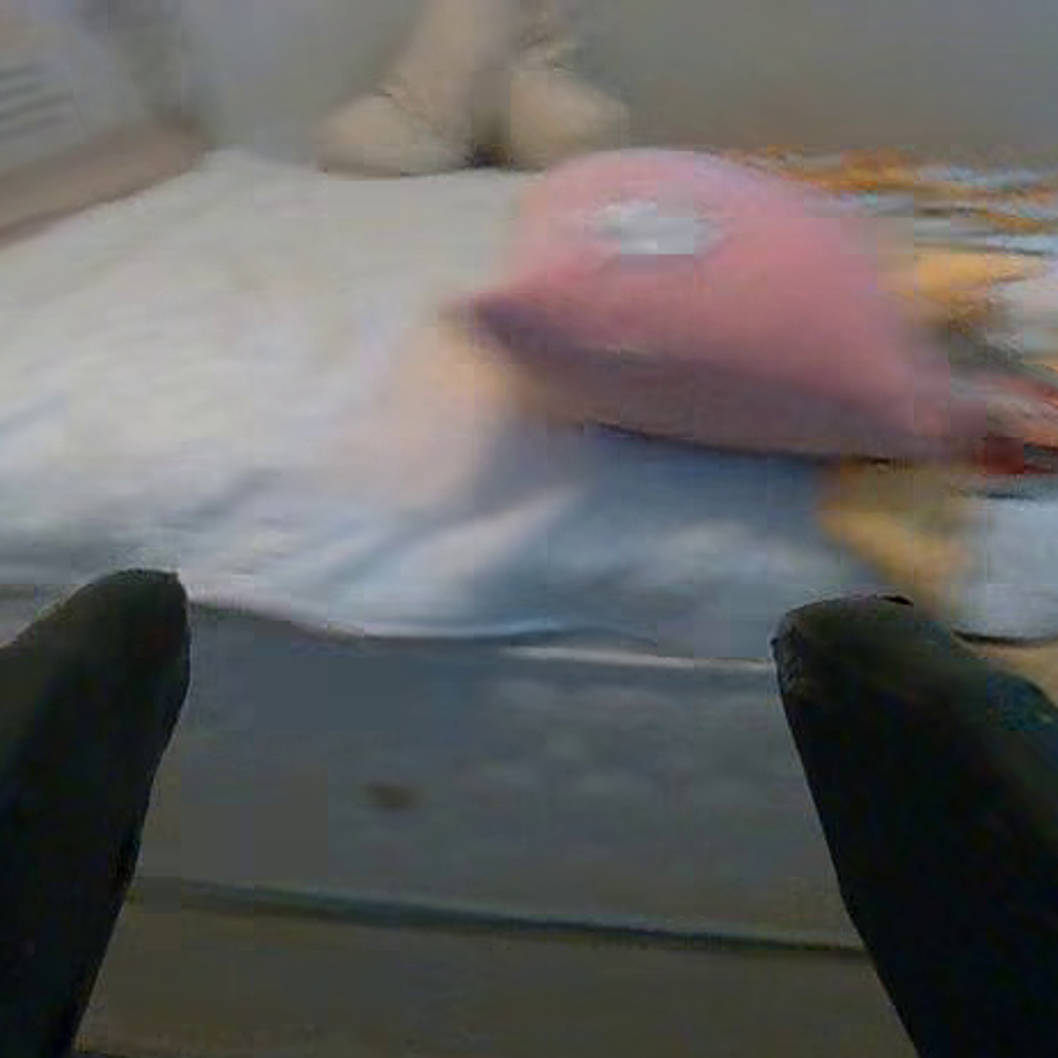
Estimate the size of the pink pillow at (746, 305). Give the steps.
Physical span ≈ 22.1 cm
Edges: (511, 268), (918, 333)
Apparent span = sqrt((918 - 511)^2 + (333 - 268)^2) = 412 px
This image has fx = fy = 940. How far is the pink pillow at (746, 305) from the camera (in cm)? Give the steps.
Depth = focal length * physical span / apparent span = 940 * 22.1 / 412 = 50.4 cm
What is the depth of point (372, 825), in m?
0.619
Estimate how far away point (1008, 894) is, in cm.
6.4
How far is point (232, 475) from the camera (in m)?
0.565
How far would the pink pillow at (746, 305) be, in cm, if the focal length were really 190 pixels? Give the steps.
Depth = focal length * physical span / apparent span = 190 * 22.1 / 412 = 10.2 cm
